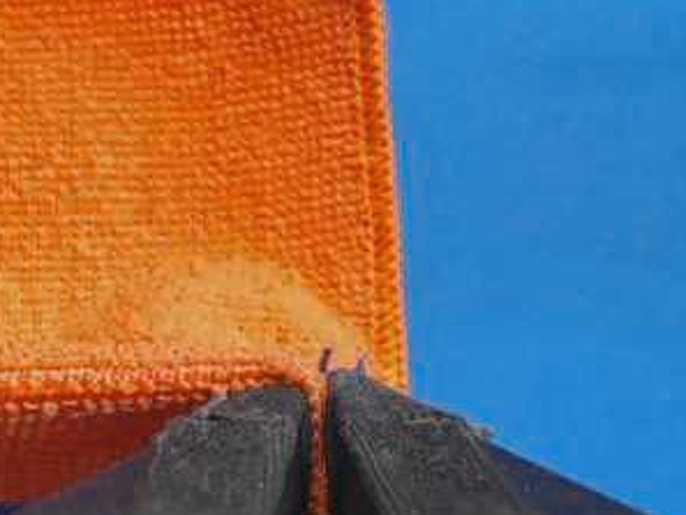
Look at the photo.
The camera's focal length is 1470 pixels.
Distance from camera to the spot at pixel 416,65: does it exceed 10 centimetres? Yes
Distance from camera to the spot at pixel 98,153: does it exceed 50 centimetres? No
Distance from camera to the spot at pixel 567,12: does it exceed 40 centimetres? No
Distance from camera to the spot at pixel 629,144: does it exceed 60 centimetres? No
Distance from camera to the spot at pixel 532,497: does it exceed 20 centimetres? No
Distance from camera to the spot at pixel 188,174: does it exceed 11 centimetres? Yes
